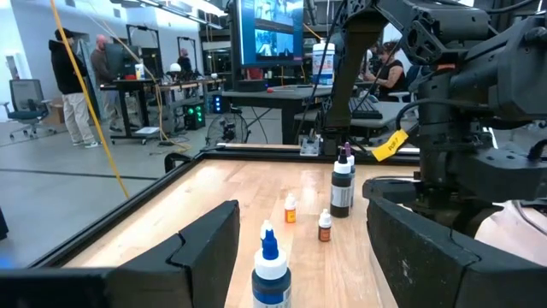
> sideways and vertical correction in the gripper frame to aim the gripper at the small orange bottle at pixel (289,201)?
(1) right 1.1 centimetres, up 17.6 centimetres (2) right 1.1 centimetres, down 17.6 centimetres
(2)
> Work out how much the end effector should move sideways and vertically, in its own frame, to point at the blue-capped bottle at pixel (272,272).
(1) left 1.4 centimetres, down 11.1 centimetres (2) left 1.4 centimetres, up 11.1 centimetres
(1)
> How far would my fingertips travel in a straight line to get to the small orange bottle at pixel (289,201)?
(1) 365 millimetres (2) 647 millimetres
(1)
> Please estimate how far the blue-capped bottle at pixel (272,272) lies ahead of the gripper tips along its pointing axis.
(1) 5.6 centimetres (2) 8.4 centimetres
(2)
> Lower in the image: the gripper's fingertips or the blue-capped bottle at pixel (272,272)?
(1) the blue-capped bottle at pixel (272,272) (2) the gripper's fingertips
(1)
